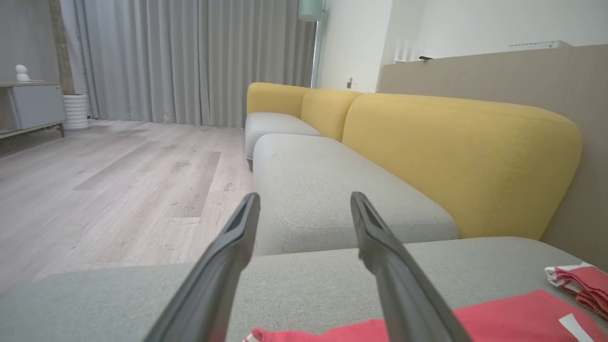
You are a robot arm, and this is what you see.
Q1. distance from camera to the yellow backrest at (455, 157)?
A1. 75.1 centimeters

Q2. How far from the camera would you say the garment at (513, 314) is?
A2. 29.8 centimeters

Q3. Let me know whether point (145, 149) is farther from the camera than 84 centimeters. Write 1 for yes and 0 for no.
A3. 1

Q4. How far off is point (221, 202) from whoever took this picture?
A4. 129.2 centimeters

Q5. How far off is the yellow backrest at (455, 157) from the garment at (513, 314)?
A5. 56.4 centimeters

Q6. So how far away from us is point (313, 280) in this picture?
A6. 34.3 centimeters

